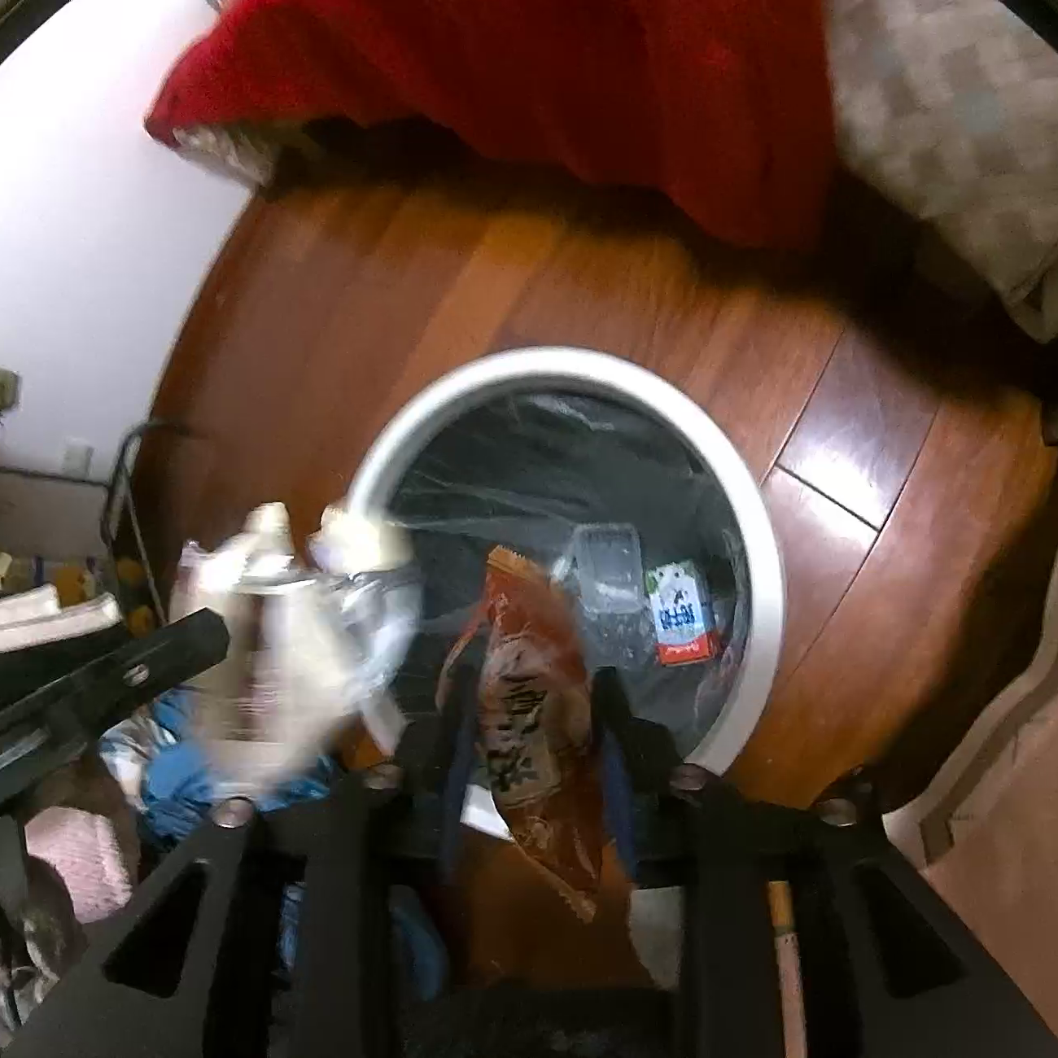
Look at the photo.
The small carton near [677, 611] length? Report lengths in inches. 3.5 in
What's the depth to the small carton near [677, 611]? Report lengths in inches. 16.9 in
